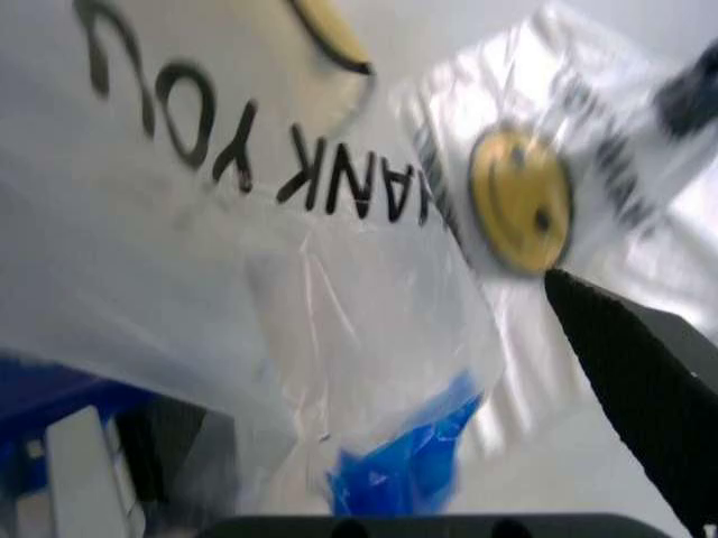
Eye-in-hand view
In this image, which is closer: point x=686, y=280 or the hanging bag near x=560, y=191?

Point x=686, y=280

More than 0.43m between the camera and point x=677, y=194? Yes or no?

No

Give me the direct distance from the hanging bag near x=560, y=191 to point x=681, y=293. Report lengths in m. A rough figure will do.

0.11m

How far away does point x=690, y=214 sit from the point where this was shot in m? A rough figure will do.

0.30m

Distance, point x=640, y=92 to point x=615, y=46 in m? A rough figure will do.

0.06m

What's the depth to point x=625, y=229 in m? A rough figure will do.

0.32m

